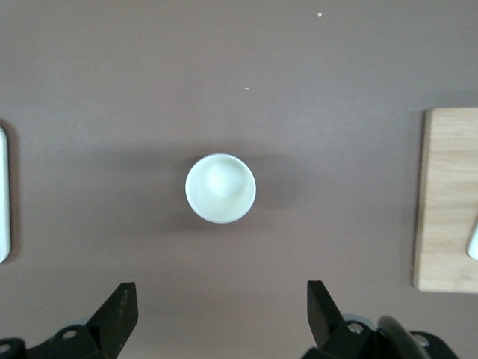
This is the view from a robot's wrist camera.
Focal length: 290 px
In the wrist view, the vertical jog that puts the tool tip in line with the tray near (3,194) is 1.0 cm up.
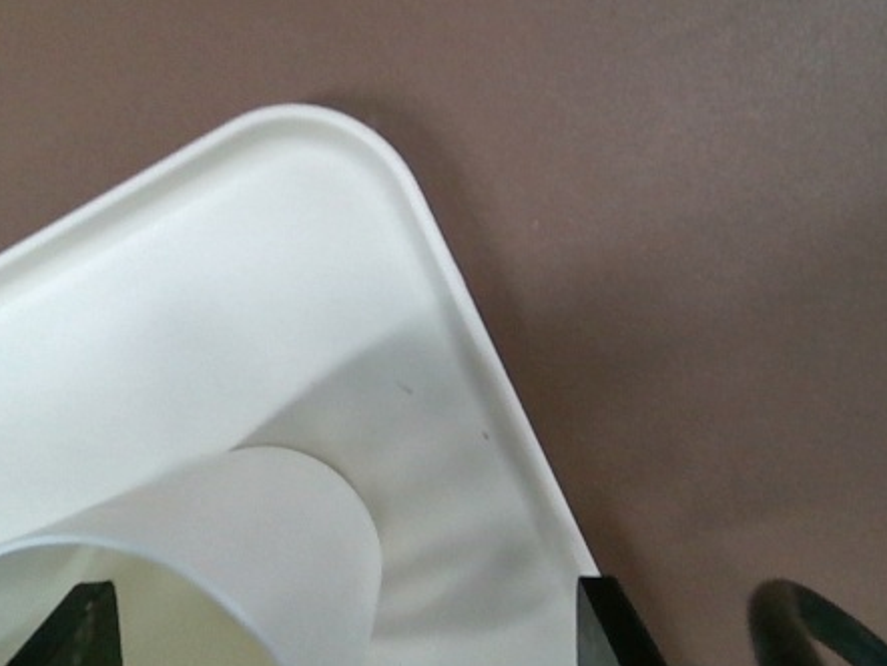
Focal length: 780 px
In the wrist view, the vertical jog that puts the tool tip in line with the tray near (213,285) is 6.1 cm up.
